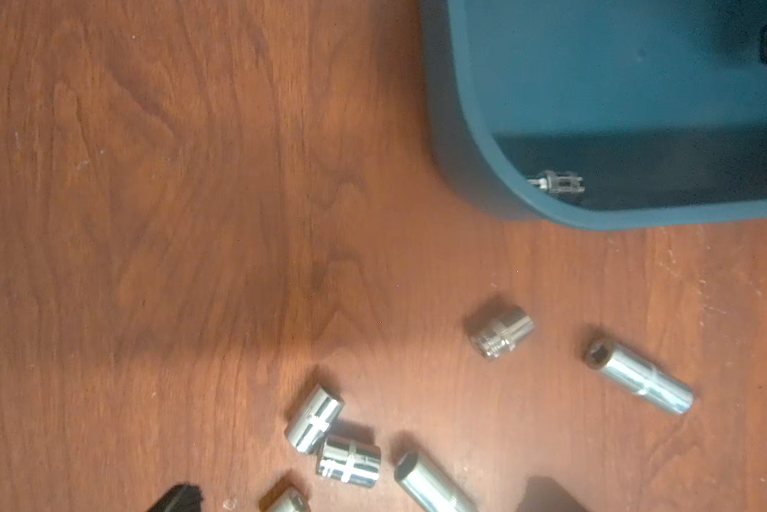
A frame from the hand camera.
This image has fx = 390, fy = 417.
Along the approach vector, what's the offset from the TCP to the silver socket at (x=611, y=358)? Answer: Roughly 82 mm ahead of the tips.
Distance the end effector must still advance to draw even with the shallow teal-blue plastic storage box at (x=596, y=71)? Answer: 149 mm in the pointing direction.
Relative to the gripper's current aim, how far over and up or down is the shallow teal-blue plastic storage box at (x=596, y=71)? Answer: Go 112 mm right and 83 mm up.
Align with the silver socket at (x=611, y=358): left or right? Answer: Looks like right.
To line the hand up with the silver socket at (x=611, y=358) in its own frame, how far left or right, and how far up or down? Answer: The gripper should go 114 mm right and 29 mm down.
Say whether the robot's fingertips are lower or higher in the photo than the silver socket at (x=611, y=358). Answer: The robot's fingertips are lower in the photo.
